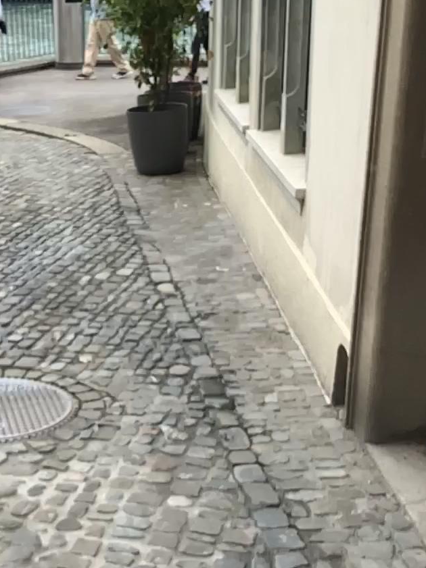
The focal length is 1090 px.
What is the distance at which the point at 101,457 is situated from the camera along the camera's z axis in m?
3.86

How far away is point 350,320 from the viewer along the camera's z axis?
158 inches

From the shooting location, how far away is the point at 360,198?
3.87 meters

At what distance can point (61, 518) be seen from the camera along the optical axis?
11.2ft

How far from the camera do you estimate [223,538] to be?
131 inches

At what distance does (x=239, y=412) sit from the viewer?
4290 mm

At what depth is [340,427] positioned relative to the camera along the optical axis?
4127mm
